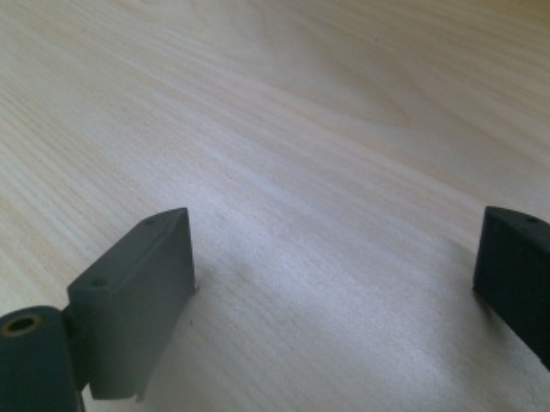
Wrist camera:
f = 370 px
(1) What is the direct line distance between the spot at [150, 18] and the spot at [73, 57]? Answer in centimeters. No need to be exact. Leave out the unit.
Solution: 4
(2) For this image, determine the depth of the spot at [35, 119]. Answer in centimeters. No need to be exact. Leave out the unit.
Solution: 14
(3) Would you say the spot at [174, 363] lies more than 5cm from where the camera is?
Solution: Yep.
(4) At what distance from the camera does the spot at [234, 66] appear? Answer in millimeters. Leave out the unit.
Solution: 147
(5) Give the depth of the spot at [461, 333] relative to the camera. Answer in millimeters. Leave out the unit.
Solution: 93
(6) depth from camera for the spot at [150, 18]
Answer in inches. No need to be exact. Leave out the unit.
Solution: 6
